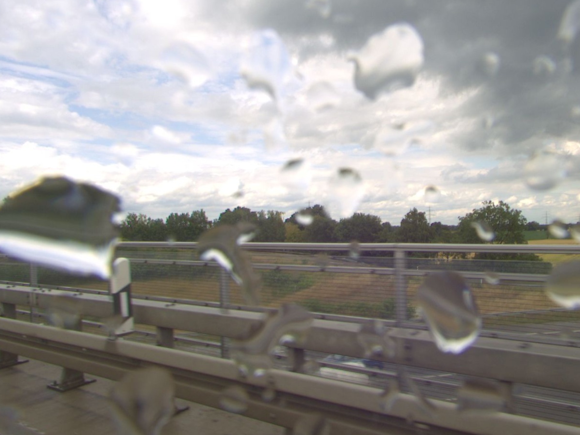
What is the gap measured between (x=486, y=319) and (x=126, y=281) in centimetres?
4684

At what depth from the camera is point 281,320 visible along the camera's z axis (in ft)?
155

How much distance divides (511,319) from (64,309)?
45.9 m

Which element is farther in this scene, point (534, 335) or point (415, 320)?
point (415, 320)

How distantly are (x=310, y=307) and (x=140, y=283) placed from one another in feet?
134

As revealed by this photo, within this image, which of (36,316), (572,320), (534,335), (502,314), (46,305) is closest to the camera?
(46,305)

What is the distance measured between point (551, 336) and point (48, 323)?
124ft

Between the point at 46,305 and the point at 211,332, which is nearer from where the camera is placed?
the point at 46,305

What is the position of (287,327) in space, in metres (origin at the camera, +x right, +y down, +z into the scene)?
(-0.15, 9.36, 41.94)

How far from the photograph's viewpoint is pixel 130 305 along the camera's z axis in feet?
12.4

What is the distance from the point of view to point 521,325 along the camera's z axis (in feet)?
132

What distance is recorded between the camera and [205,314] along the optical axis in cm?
5417

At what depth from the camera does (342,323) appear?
4239 cm

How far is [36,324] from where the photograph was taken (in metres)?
7.30

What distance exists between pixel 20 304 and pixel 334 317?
145 ft

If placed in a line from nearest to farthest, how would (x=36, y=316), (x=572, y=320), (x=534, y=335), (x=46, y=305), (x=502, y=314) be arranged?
(x=46, y=305) → (x=36, y=316) → (x=534, y=335) → (x=572, y=320) → (x=502, y=314)

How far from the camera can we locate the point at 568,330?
36928mm

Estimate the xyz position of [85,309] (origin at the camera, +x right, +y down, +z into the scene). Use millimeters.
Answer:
(-1761, 773, 4374)

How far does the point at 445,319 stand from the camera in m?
45.1

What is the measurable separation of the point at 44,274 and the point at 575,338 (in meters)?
38.4

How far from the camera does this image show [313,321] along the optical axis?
43834mm

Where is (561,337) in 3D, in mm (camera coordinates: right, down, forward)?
(21483, 9132, 34810)

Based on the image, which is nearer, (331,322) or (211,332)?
(211,332)
